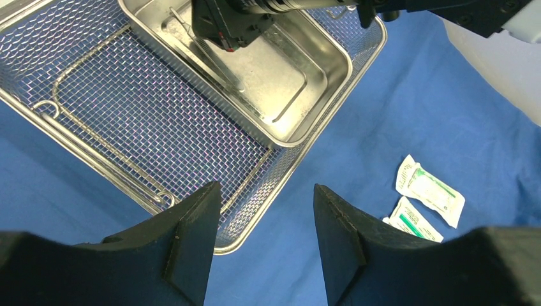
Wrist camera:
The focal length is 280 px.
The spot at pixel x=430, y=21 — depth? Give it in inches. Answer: about 19in
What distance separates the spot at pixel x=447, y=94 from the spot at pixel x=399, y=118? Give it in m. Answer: about 0.13m
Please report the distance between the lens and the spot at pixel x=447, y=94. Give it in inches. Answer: about 19in
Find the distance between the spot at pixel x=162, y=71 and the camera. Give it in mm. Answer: about 304mm
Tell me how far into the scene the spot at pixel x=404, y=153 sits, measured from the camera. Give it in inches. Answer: about 16in
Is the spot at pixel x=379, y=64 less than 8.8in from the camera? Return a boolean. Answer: false
